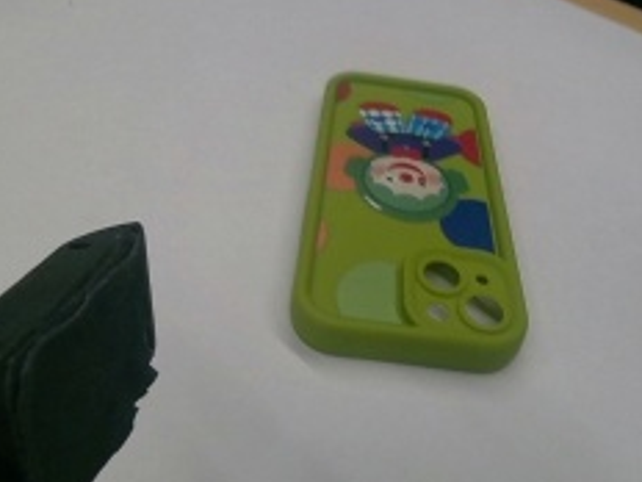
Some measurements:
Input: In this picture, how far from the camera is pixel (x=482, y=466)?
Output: I'd say 6.5in.
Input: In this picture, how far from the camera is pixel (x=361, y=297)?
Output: I'd say 7.5in.
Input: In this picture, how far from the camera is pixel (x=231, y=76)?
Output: I'd say 11.4in.
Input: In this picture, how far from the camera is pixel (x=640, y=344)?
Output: I'd say 7.8in.
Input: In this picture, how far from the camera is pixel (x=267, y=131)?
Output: I'd say 10.3in.
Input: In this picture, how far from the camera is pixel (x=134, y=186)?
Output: I'd say 9.0in.
